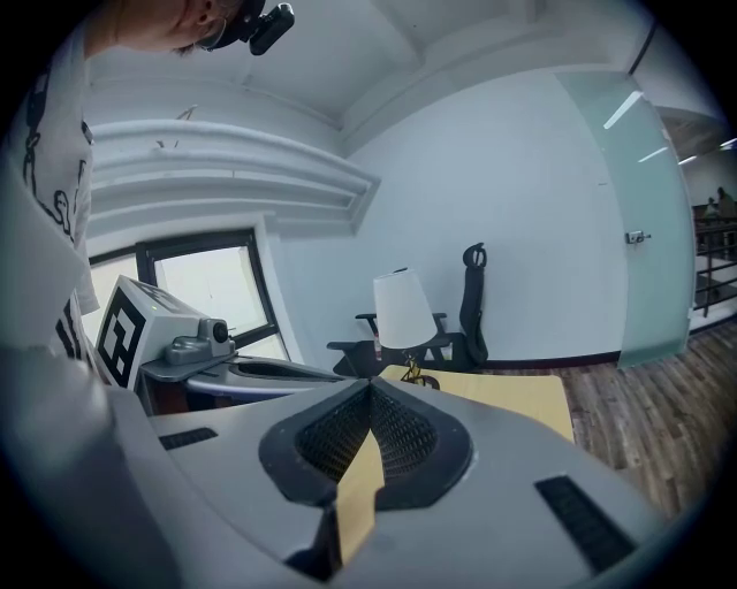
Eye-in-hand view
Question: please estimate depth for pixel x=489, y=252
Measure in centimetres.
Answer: It's 115.2 cm away.

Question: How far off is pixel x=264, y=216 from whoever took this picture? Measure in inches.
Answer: Pixel x=264, y=216 sits about 44.9 in away.

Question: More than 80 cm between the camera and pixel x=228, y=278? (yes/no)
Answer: Yes

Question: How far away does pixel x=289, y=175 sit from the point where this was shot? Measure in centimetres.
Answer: Maybe 110.5 cm.

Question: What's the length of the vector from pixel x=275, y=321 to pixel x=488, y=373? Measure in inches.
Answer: Around 77.2 in.

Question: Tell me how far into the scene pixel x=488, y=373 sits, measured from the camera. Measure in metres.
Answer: I'd estimate 1.329 m.

